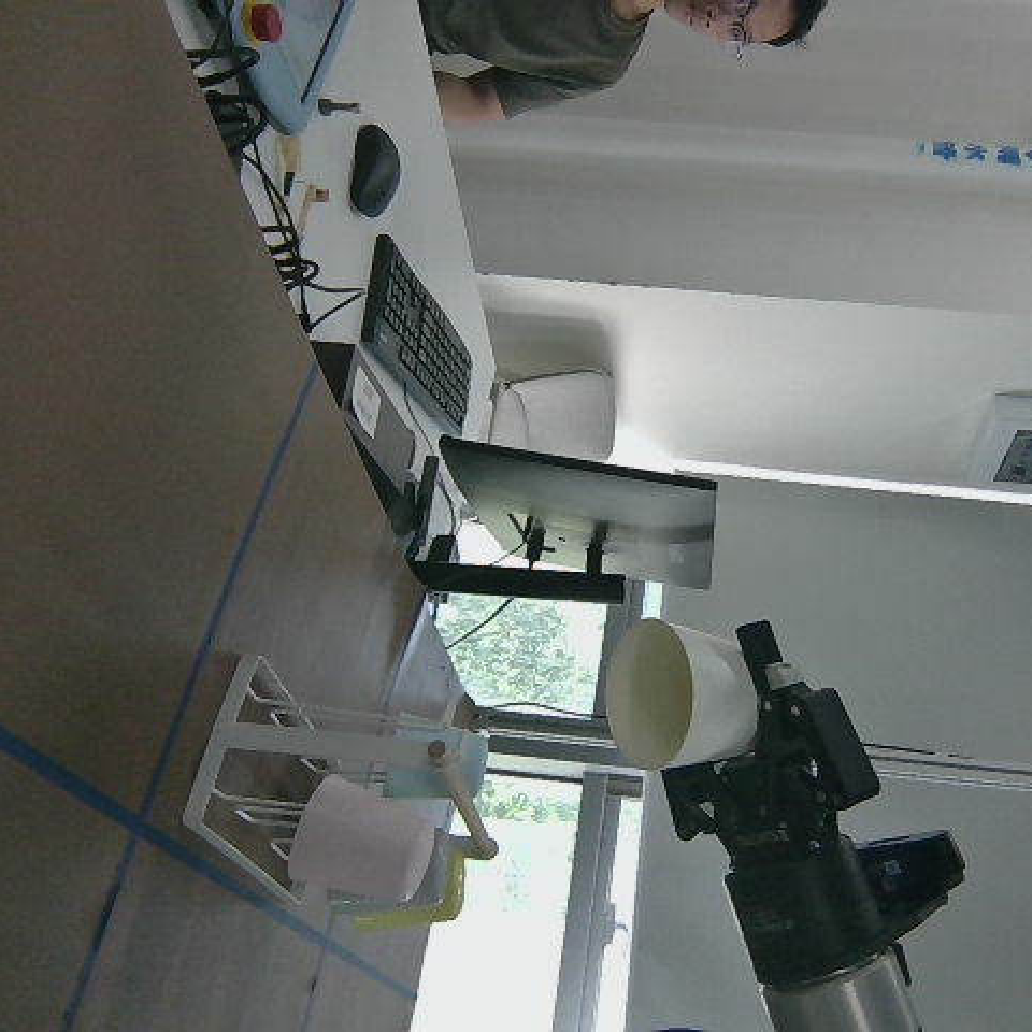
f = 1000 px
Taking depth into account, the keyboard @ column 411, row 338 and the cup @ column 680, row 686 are 93 centimeters apart.
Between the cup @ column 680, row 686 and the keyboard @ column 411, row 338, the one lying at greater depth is the keyboard.
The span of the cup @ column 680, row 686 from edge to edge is 8 centimeters.
